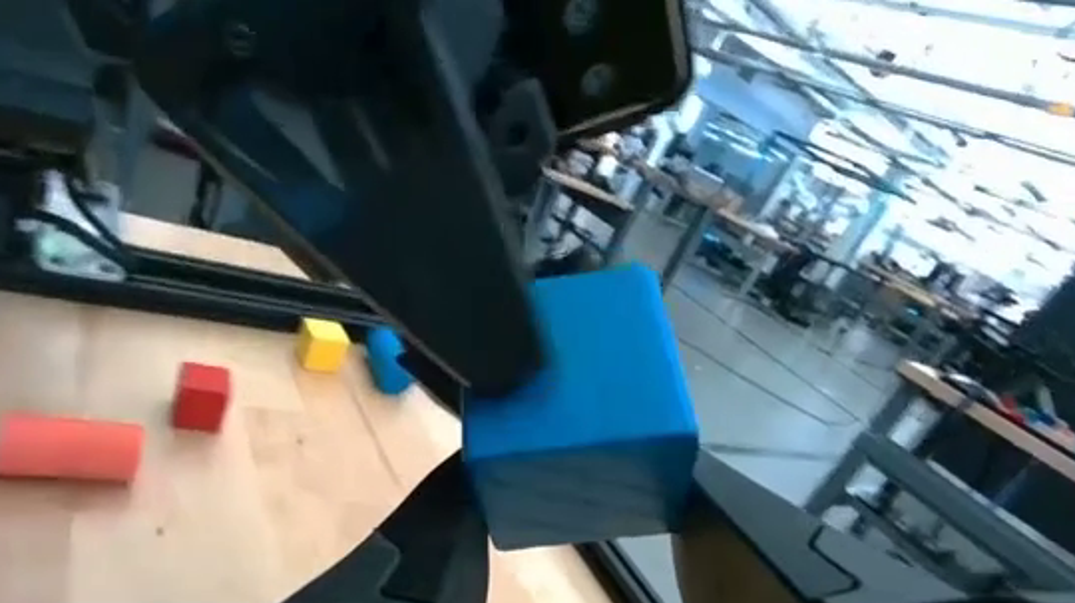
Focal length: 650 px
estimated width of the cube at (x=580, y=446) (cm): 3.0
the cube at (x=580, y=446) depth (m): 0.081
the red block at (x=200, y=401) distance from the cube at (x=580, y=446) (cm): 36.1
